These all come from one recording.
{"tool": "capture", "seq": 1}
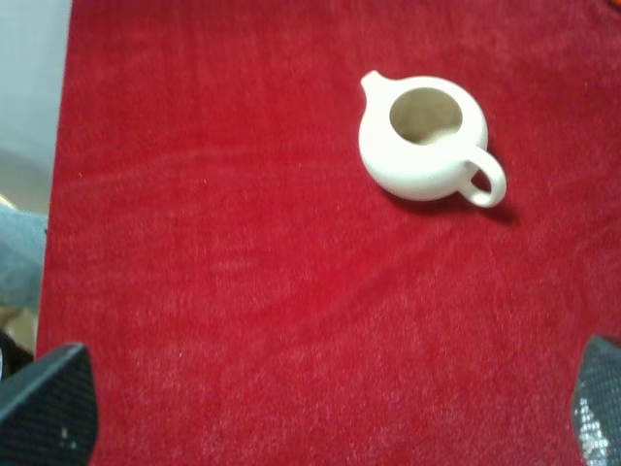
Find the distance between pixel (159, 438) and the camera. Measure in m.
0.375 m
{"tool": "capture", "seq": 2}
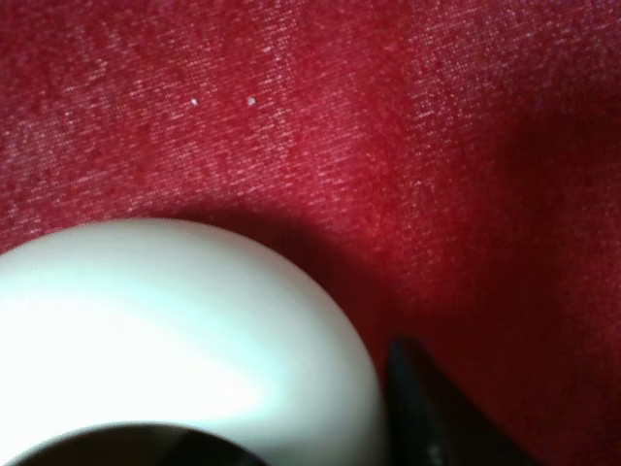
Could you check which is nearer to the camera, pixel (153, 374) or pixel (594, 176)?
pixel (153, 374)
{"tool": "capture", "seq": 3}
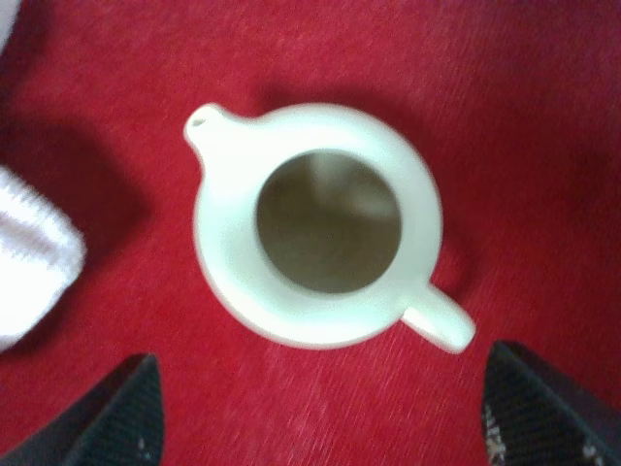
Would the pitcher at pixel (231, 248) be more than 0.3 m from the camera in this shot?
nope
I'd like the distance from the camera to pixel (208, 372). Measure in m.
0.238 m
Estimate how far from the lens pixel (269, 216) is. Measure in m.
0.233 m
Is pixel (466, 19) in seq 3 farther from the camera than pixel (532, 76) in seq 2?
yep
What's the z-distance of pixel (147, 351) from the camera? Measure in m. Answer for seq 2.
0.075 m
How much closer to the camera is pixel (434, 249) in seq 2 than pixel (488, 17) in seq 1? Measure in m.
0.361 m
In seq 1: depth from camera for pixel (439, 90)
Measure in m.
0.399 m
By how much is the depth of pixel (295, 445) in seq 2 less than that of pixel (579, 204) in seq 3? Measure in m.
0.176 m
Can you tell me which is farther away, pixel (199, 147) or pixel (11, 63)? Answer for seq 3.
pixel (11, 63)
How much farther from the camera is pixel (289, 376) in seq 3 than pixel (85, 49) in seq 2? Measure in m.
0.121 m
